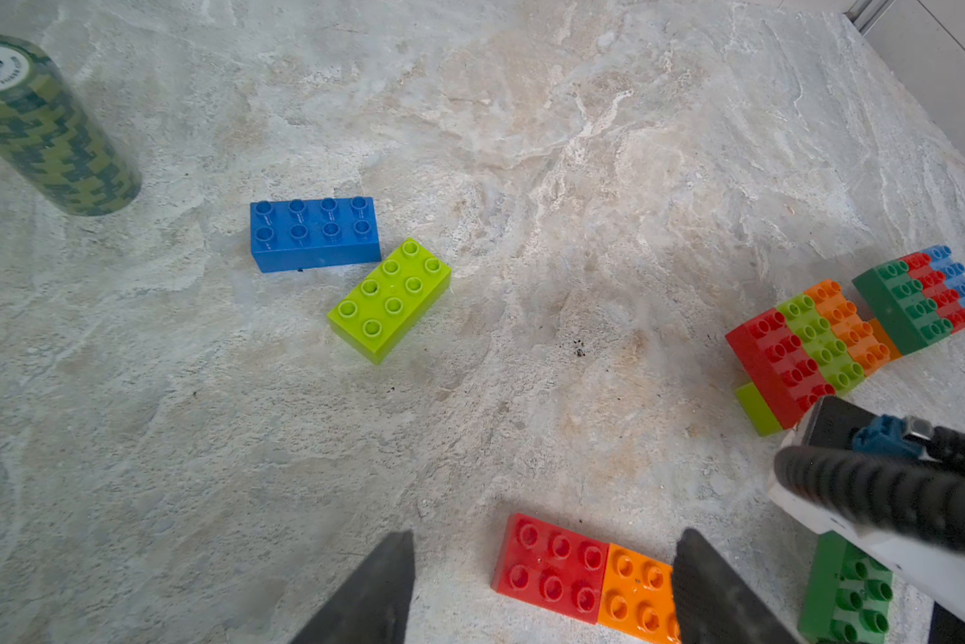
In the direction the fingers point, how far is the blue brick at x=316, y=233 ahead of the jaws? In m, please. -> 0.157
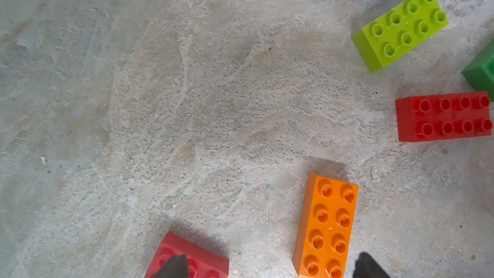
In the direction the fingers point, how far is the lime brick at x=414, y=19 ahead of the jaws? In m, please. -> 0.139
